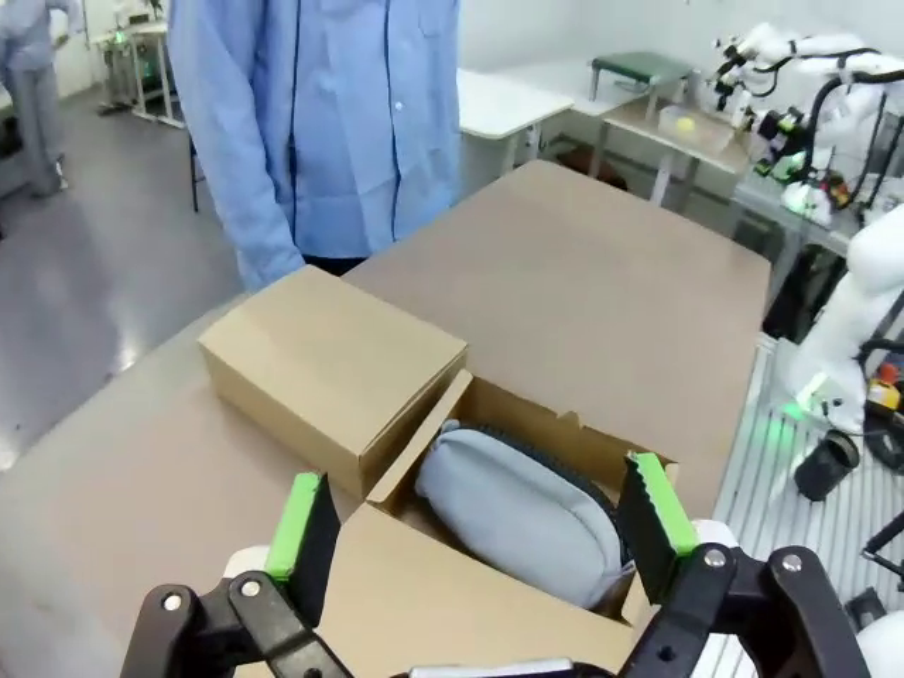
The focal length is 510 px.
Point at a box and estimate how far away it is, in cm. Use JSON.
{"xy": [336, 373], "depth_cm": 50.0}
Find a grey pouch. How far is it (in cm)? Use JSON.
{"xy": [534, 519], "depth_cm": 41.7}
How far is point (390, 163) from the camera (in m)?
0.805
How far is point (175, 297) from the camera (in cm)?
187.5
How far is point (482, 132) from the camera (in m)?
1.271
